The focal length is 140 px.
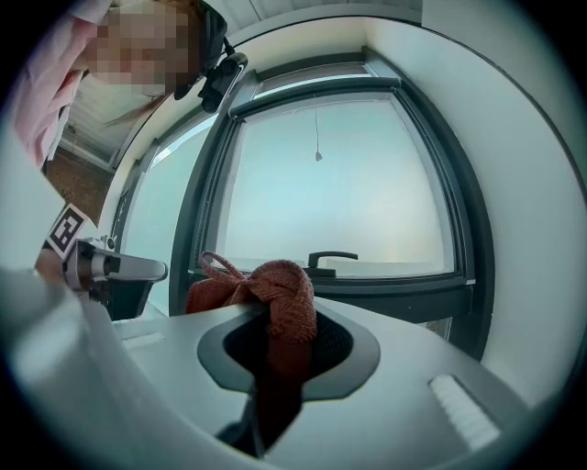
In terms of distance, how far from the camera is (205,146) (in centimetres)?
51.7

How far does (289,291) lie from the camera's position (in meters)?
0.072

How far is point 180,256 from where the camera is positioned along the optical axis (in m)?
0.403

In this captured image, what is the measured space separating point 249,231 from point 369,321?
17.95 inches

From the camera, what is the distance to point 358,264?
34.4cm

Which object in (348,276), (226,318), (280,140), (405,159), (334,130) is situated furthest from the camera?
(280,140)

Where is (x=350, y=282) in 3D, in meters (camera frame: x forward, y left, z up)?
(0.290, -0.131, -0.119)

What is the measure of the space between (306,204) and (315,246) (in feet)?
0.443

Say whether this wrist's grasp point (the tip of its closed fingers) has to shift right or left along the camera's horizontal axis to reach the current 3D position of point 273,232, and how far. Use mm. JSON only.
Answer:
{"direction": "left", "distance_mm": 54}

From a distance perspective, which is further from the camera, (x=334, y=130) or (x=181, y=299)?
(x=334, y=130)

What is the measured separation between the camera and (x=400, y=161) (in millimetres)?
366

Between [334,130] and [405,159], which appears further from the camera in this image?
[334,130]

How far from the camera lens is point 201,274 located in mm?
393

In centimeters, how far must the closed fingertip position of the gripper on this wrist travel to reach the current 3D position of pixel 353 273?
29.5

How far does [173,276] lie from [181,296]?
0.077 meters

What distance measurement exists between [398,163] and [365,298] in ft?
1.397

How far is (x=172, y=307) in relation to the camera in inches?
14.42

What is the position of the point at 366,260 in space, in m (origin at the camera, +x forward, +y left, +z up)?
(0.342, -0.197, -0.082)

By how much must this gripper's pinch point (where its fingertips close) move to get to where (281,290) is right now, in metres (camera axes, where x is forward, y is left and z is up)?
(-0.034, -0.001, 0.019)

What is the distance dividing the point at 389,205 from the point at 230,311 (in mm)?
441

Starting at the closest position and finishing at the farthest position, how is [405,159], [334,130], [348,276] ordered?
[348,276], [405,159], [334,130]

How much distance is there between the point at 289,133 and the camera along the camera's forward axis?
531mm

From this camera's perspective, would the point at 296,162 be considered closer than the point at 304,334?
No

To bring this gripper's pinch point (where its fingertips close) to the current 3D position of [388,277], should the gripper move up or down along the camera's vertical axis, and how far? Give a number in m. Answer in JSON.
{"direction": "down", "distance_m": 0.060}

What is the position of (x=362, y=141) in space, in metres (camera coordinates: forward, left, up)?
(0.421, -0.253, 0.317)

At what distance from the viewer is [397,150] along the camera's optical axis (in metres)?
0.376

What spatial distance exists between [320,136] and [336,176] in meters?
0.205
